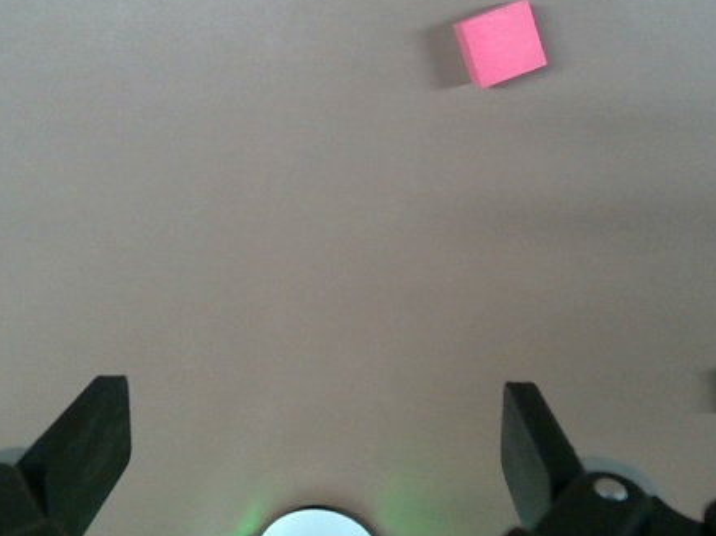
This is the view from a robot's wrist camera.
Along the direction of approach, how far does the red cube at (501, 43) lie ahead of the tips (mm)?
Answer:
394mm
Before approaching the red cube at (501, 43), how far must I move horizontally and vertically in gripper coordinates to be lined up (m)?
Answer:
0.134m right, 0.145m up
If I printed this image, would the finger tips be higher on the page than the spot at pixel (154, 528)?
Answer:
yes
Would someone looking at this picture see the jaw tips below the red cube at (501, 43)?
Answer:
yes
